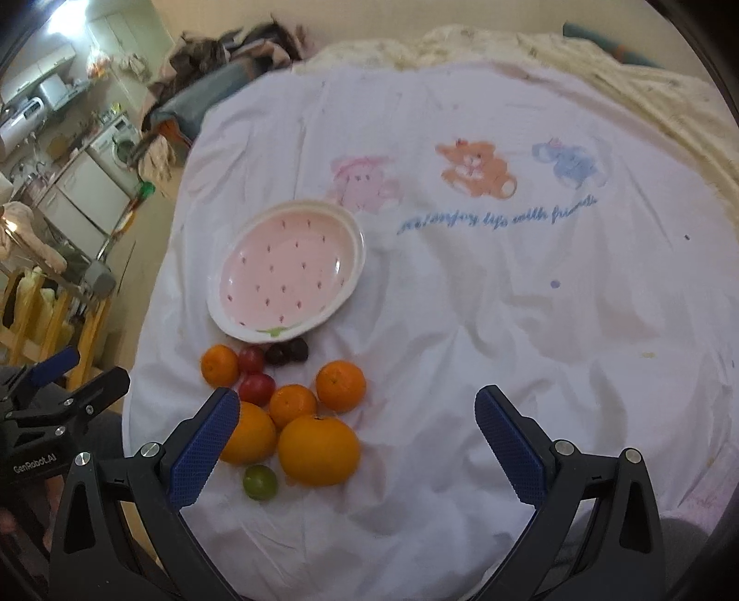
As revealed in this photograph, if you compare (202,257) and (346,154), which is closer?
(202,257)

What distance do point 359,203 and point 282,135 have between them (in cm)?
29.8

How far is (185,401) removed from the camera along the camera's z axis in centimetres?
25.8

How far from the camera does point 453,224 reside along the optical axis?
290 millimetres

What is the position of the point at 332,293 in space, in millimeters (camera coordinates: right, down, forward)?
(-27, -15, 301)

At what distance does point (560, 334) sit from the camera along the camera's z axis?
21.3cm

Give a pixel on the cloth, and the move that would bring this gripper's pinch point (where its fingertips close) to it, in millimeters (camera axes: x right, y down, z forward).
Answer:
(508, 301), offset (141, -43, 115)

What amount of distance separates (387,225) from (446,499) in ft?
0.937

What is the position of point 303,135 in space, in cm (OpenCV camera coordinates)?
(-10.5, -32.7, 46.4)

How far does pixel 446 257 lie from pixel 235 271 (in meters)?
0.255

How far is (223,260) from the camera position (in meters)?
0.338

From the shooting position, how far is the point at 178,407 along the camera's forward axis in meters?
0.253

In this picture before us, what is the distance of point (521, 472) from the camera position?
0.218 feet

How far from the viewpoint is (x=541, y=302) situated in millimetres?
233

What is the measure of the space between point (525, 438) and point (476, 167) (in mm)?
371

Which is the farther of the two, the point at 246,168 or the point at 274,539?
the point at 246,168

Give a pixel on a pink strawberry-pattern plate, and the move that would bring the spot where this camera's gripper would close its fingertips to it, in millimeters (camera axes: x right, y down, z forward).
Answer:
(358, 258), offset (-2, -88, 168)

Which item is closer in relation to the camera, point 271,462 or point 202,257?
point 271,462

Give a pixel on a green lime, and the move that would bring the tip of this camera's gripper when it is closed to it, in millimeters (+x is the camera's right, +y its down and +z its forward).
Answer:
(260, 481), offset (-82, 106, 64)

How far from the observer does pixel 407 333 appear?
0.255 metres
